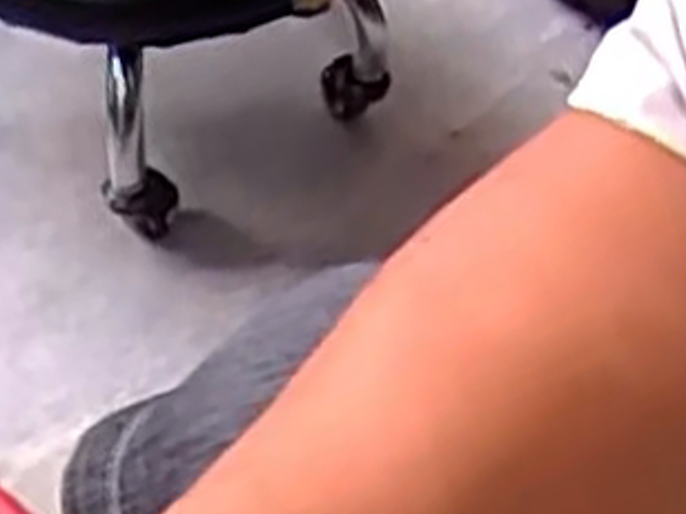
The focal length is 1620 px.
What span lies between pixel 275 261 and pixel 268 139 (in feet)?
0.343

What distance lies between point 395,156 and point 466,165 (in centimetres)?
4.9

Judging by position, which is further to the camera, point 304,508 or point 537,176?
point 537,176

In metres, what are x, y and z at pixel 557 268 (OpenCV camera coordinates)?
(0.043, 0.002, 0.324)

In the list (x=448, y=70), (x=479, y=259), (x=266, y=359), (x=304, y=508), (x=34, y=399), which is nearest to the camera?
(x=304, y=508)

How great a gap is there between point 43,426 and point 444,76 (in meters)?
0.409

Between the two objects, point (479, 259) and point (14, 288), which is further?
point (14, 288)

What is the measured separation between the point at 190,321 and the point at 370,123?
0.706 ft

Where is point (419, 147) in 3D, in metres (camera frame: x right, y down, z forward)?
(0.053, -0.075, 1.114)

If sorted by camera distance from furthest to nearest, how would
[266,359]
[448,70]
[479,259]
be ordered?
[448,70] → [266,359] → [479,259]

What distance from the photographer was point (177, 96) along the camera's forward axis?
1.062 m

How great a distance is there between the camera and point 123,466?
43.1 cm

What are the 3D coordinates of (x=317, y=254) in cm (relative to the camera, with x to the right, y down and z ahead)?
(-1.7, -0.1, 103.9)

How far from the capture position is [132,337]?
98.4 cm

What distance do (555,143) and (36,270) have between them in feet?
2.242

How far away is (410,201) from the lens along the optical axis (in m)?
1.078

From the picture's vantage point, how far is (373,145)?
1116 mm

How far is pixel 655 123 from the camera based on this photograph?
354 mm

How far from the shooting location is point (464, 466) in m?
0.278

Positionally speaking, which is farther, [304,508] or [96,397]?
[96,397]

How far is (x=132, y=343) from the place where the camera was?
3.218ft

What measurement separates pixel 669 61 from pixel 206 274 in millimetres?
681

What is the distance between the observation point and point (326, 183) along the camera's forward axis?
1.093m
